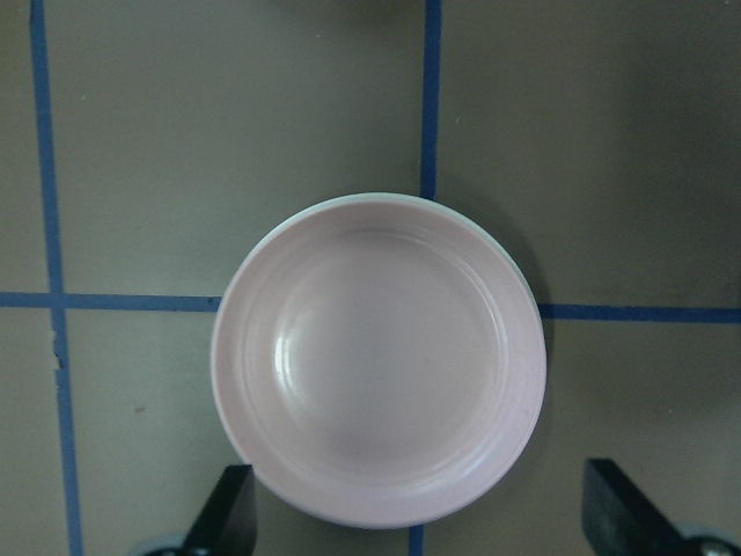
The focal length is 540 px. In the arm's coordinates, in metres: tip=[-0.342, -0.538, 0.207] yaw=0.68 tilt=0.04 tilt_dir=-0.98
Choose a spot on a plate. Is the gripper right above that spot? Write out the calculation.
Plate: at (379, 352)
Going straight down, the gripper lands at: (393, 320)
Gap right in the picture ~ -0.010 m
Gap up in the picture ~ -0.023 m
Picture right, in the arm's axes = (cos(yaw), sin(yaw)) = (cos(0.68), sin(0.68)) = (0.778, 0.629)
Picture up, in the arm's axes = (-sin(yaw), cos(yaw)) = (-0.629, 0.778)
Move = gap right * picture right + gap up * picture up = -0.010 * (0.778, 0.629) + (-0.023) * (-0.629, 0.778) = (0.007, -0.024) m
Target = tip + move = (-0.342, -0.538) + (0.007, -0.024) = (-0.335, -0.562) m
Length of the move = sqrt(0.007**2 + (-0.024)**2) = 0.025 m
Lined up (within 0.02 m)? 0.025 >= 0.02, so no
